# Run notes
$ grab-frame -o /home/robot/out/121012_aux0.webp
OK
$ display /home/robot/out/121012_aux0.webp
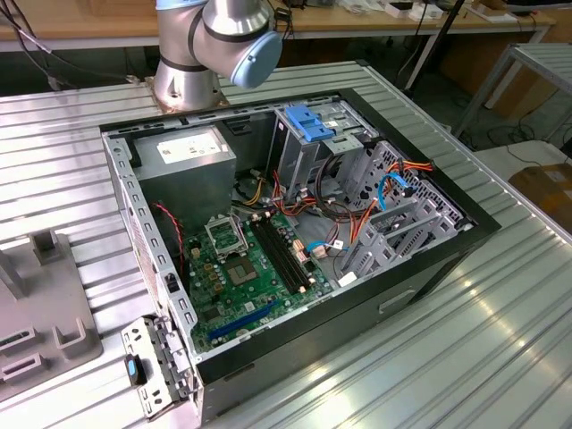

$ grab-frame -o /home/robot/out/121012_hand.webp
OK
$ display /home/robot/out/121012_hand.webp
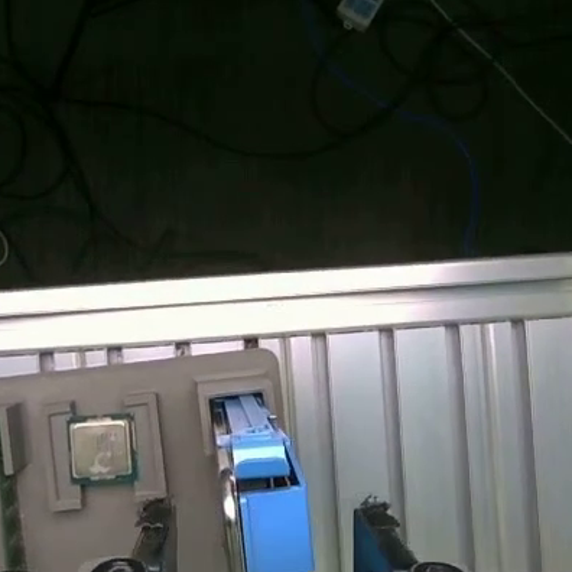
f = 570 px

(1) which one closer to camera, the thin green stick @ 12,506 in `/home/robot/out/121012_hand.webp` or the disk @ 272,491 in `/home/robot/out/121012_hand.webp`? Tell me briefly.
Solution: The disk sits closer.
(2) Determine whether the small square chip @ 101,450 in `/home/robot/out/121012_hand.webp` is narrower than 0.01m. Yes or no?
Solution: no
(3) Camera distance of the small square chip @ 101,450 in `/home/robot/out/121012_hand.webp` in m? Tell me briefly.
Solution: The depth is 0.309m.
